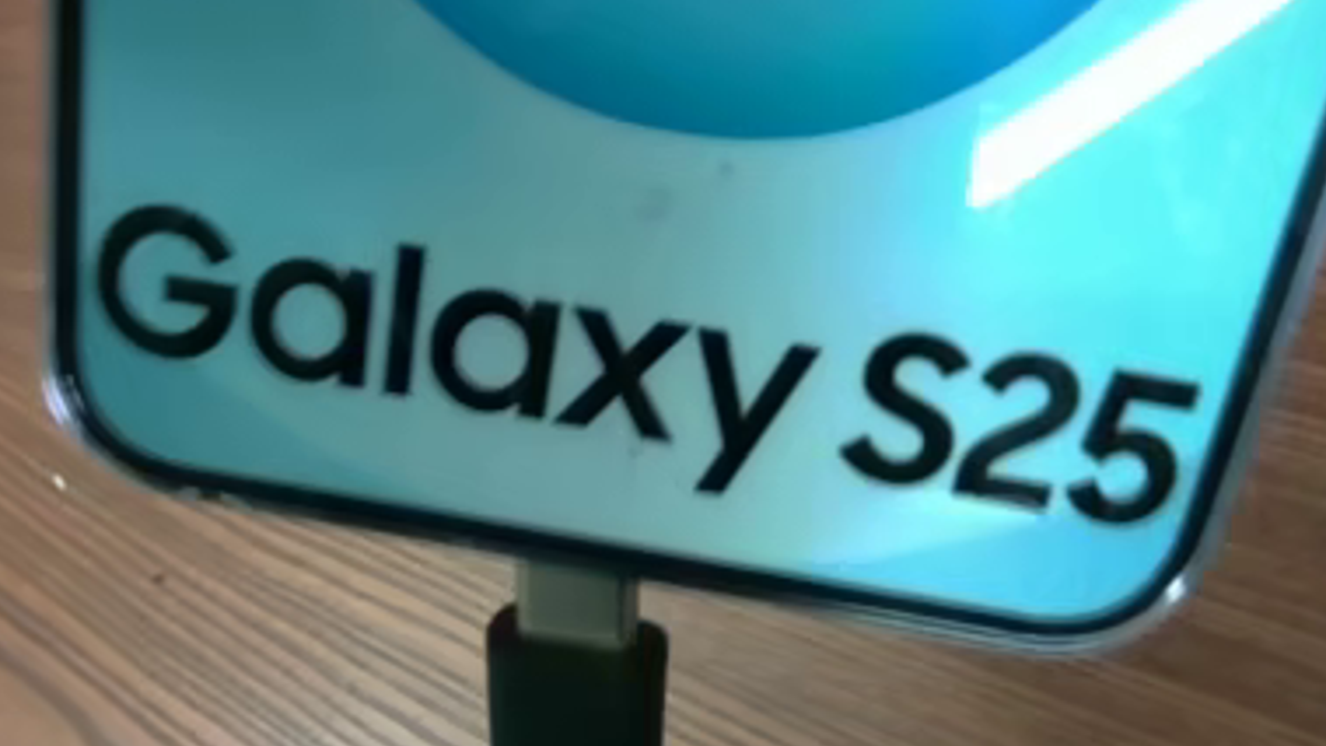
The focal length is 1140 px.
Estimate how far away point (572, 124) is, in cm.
6.0
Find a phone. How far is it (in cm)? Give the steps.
Location: (708, 243)
Edge pixels: (54, 273), (1310, 273)
Span in pixels = 1310 - 54 = 1256 px
Real span: about 6.8 cm
Distance = focal length * real span / span in pixels = 1140 * 6.8 / 1256 = 6.2 cm
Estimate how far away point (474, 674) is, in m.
0.34
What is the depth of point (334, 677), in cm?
37.0
